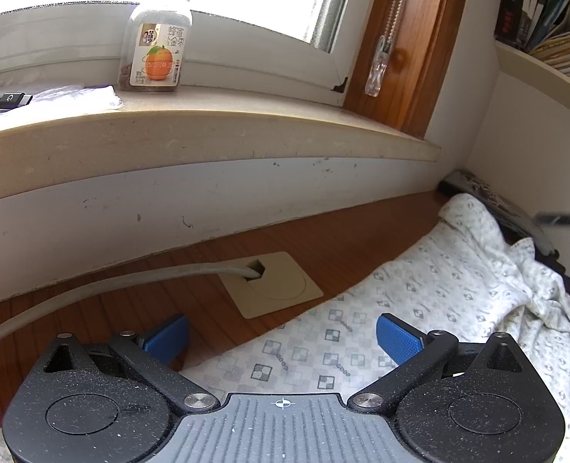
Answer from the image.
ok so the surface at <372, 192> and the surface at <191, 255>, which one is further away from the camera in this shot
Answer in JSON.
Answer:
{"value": "surface at <372, 192>"}
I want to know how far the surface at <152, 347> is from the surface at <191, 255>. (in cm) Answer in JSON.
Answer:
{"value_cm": 11.9}
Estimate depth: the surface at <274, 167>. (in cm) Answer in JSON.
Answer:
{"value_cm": 23.8}
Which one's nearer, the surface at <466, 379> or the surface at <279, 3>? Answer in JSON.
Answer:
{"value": "surface at <466, 379>"}
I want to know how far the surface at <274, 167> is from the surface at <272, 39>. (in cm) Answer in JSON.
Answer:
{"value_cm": 16.2}
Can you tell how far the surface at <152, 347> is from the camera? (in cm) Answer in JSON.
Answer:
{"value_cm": 9.5}
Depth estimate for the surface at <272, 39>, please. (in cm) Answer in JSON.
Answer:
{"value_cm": 26.8}
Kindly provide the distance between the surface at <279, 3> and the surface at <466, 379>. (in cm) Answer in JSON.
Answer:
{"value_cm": 39.1}
